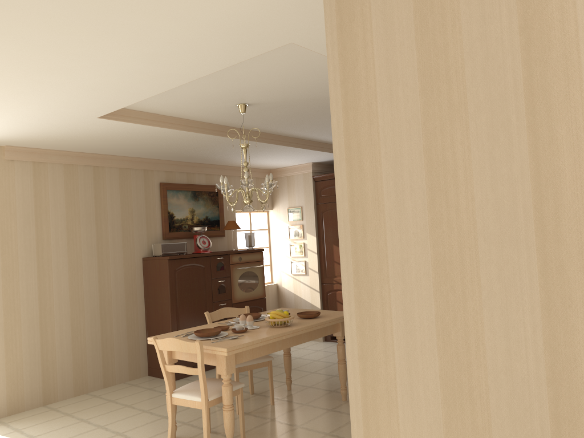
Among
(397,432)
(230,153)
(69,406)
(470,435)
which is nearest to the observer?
(470,435)

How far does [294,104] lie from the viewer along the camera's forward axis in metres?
4.29

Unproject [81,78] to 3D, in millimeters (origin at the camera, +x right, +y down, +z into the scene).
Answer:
(-1257, -838, 3016)

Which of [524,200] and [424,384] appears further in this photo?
[424,384]

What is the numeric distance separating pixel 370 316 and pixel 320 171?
553cm

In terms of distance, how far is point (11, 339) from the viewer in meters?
4.70

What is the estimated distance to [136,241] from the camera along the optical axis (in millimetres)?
5775

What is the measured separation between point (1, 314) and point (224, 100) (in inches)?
113

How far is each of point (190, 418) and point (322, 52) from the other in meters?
3.16

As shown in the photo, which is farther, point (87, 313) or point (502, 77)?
point (87, 313)

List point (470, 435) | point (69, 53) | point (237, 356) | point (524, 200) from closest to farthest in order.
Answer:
point (524, 200)
point (470, 435)
point (69, 53)
point (237, 356)

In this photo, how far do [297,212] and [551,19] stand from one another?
19.4 ft

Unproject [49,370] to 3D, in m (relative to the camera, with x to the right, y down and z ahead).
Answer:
(-2.36, 1.48, 4.94)

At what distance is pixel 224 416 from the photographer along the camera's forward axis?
3.42 m

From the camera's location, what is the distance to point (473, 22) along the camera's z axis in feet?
5.06

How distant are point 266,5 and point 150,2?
49 centimetres

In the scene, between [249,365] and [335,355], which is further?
[335,355]

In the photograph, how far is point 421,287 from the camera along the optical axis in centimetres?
166

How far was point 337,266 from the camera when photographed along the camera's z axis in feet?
22.6

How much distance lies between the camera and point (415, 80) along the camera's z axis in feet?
5.47

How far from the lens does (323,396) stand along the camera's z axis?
4636 mm

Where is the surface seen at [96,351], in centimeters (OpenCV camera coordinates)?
(-206, 139, 531)

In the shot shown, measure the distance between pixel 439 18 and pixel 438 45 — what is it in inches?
3.3
